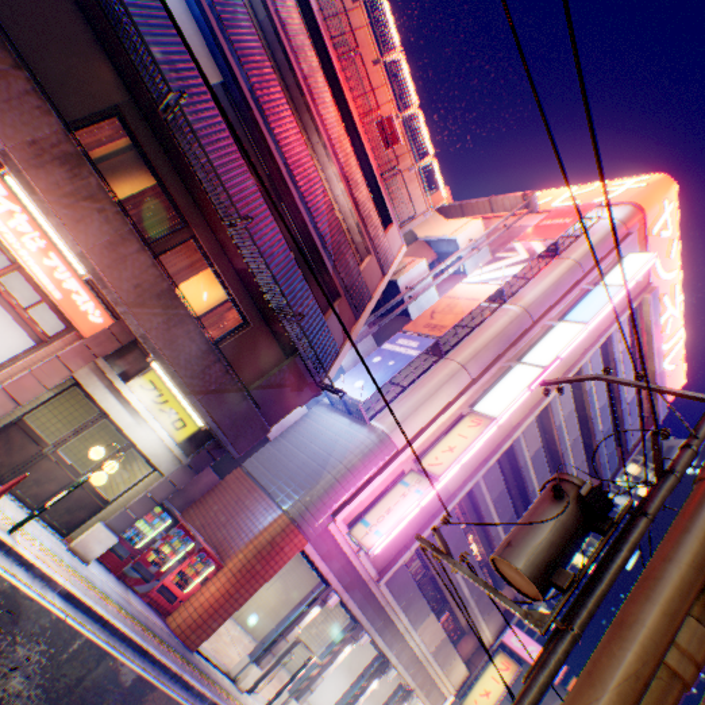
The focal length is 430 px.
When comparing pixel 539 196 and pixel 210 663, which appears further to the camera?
pixel 539 196

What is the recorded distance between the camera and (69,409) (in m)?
13.0

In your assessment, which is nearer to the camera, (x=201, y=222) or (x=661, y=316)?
(x=201, y=222)

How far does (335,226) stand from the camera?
15.5m

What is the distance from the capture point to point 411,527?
56.6ft

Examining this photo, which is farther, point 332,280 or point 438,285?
point 438,285

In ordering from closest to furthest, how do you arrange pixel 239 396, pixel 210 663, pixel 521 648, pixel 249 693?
pixel 239 396, pixel 210 663, pixel 249 693, pixel 521 648

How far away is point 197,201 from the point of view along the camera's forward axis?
448 inches

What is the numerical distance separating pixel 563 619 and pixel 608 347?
23.8 meters

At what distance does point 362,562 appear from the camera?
15.8m

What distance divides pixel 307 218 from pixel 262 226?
2.56m

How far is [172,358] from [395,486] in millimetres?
9254

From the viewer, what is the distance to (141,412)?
1102cm

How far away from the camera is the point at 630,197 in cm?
2428

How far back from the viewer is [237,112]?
13420 millimetres

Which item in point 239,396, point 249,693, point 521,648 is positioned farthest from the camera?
point 521,648

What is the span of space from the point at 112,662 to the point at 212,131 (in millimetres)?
12041

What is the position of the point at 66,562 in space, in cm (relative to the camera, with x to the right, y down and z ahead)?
(-651, 483, 1003)

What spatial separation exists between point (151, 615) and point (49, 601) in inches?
169

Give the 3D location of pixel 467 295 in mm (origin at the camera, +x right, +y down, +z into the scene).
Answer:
(5565, -2710, 20569)

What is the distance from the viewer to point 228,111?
43.7 feet

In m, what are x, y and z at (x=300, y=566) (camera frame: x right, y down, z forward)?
(-2.86, 11.97, 23.73)

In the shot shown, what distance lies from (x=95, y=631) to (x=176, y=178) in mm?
10499
